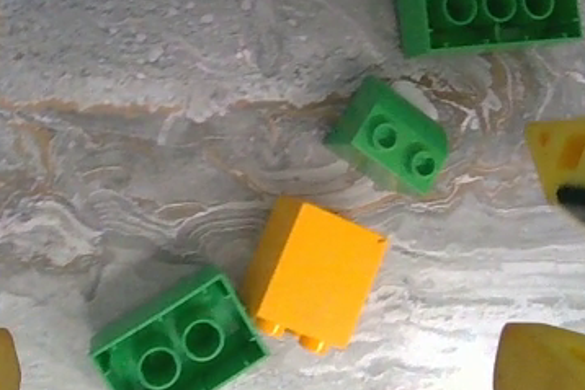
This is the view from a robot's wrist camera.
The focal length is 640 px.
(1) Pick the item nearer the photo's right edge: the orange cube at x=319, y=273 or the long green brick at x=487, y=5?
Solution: the long green brick
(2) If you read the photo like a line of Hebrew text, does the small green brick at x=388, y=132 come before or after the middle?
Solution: before
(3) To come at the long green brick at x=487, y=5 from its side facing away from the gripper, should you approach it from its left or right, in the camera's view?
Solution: right
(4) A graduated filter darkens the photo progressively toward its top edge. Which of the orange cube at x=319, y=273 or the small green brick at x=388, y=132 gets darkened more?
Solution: the small green brick
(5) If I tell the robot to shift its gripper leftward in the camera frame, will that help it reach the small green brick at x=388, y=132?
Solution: no
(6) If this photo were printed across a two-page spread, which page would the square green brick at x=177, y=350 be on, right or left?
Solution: left
